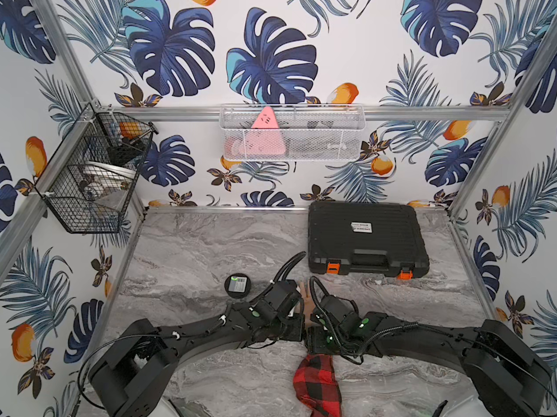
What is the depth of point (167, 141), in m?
1.056
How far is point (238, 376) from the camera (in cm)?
86.2
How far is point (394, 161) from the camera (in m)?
1.118
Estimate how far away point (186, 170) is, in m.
1.156
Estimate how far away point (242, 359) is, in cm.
88.8
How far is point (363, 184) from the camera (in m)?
1.205
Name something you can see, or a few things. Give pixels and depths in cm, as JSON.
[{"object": "pink triangular object", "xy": [264, 139], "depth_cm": 88.9}, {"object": "black plastic tool case", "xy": [378, 239], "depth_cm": 106.5}, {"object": "black wire basket", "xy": [86, 186], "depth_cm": 85.2}]
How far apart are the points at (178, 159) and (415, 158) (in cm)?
80.1
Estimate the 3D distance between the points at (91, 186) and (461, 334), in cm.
88.3
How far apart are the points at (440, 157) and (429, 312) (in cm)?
51.8
